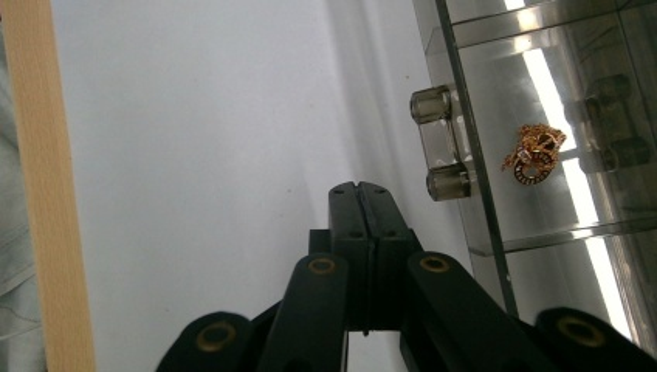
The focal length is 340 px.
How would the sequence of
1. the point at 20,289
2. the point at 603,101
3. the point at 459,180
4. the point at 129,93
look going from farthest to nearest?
the point at 20,289 > the point at 129,93 > the point at 603,101 > the point at 459,180

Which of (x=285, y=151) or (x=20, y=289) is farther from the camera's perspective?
(x=20, y=289)

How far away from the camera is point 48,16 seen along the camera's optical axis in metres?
0.175

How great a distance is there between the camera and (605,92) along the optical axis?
0.450 feet

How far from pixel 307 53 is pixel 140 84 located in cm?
8.1

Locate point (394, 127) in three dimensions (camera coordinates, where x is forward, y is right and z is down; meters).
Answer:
(0.152, 0.030, -0.026)

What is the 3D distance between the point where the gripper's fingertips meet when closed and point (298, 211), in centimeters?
4.5

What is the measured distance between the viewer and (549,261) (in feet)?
0.470

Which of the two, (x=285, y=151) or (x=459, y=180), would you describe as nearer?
(x=459, y=180)

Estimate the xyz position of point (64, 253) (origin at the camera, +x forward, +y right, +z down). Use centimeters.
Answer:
(17.1, -13.5, 3.5)

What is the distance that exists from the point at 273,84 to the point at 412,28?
0.069 meters

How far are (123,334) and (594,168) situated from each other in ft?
0.727

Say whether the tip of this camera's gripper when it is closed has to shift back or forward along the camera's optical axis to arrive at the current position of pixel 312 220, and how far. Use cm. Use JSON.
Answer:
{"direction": "forward", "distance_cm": 3.8}

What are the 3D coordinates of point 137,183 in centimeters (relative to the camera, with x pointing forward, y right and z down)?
(15.7, -8.9, -0.1)

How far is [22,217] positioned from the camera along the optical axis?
192 millimetres

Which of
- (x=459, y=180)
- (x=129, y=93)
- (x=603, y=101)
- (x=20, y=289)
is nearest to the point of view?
(x=459, y=180)

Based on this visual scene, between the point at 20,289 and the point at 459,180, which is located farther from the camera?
the point at 20,289

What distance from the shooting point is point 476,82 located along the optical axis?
151 mm

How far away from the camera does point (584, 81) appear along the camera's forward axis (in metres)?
0.146

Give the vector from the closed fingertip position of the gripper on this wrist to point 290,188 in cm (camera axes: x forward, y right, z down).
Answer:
(4.0, -2.6, -0.5)

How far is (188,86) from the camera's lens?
0.158 m

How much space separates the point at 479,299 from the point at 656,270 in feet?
0.406

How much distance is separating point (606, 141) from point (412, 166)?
3.14 inches

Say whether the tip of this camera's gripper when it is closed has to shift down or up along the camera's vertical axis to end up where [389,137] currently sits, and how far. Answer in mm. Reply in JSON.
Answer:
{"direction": "up", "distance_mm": 28}

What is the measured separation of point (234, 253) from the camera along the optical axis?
0.151 meters

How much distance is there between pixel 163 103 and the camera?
6.24 inches

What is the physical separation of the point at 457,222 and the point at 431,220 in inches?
0.45
